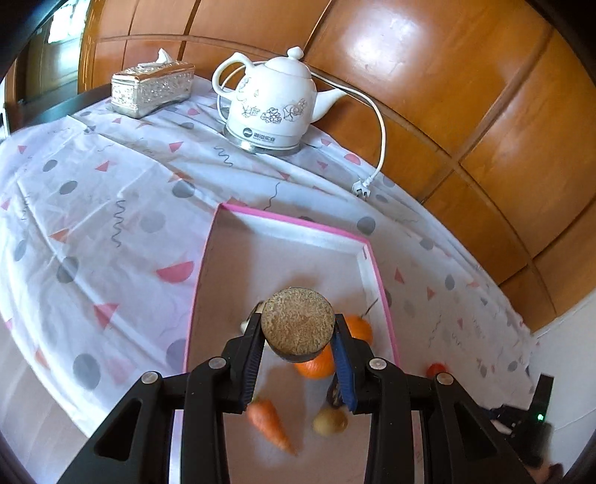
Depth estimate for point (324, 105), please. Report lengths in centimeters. 32.4 cm.
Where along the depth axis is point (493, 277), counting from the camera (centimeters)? 46.1 cm.
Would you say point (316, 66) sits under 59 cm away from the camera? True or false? True.
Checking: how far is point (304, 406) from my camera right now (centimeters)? 16.4 cm.
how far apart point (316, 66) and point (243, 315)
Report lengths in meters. 0.476 m.
